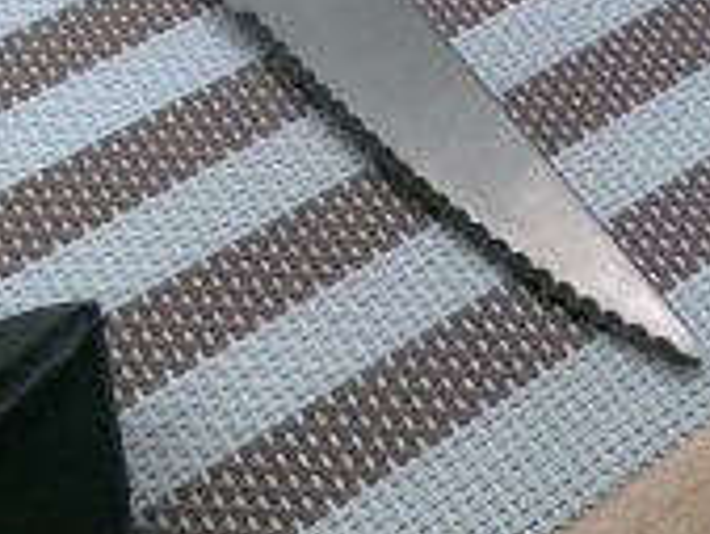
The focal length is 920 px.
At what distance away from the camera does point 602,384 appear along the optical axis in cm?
9.7

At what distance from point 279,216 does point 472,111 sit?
0.088ft

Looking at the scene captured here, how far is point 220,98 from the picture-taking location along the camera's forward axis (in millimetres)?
123

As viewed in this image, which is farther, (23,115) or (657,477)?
(23,115)

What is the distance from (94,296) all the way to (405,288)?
1.41 inches

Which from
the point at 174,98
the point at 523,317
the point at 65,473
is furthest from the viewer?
the point at 174,98

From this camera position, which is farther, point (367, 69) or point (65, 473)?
point (367, 69)

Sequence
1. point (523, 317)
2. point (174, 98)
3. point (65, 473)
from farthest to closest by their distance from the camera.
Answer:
point (174, 98) → point (523, 317) → point (65, 473)

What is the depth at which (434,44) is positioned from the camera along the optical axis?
0.12m

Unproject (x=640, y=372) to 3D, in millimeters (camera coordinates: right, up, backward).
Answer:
(31, -11, -97)

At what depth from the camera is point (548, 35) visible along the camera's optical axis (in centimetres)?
12.0

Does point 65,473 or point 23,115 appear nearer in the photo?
point 65,473

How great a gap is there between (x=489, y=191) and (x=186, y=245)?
36mm

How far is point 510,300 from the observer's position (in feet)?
0.34

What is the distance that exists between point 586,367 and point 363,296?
0.088ft

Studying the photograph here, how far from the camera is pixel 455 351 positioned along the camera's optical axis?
0.10 meters

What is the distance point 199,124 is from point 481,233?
0.04 metres

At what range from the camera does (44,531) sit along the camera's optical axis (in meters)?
0.08

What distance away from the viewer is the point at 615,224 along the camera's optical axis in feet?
0.35

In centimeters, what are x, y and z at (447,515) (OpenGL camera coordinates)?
(1.0, -2.6, -9.3)

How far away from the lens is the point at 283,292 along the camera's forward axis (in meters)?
0.11

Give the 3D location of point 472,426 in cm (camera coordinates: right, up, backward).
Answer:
(1.3, -1.7, -9.7)
